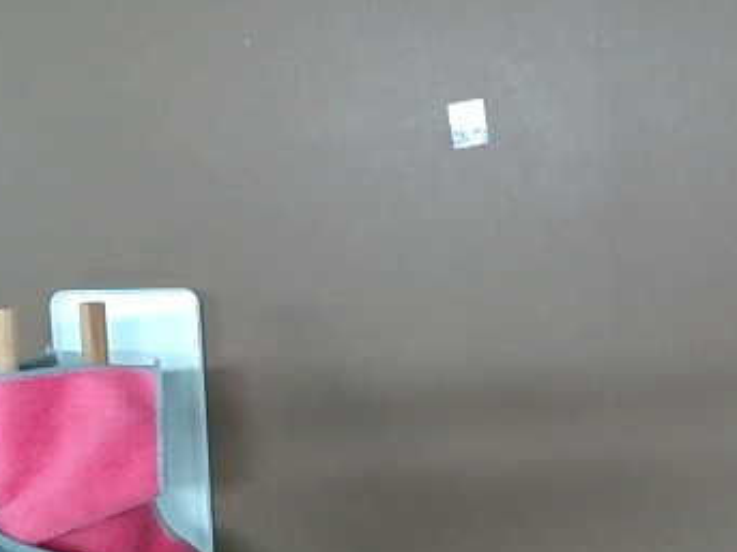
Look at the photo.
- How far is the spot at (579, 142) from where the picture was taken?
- 556 mm
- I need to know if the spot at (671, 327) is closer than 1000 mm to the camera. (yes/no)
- Yes
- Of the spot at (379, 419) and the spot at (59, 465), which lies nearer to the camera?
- The spot at (59, 465)
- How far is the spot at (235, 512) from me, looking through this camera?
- 608 mm
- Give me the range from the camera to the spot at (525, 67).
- 559 mm
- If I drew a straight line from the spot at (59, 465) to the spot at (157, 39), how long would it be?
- 293 mm
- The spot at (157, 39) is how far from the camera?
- 596 mm
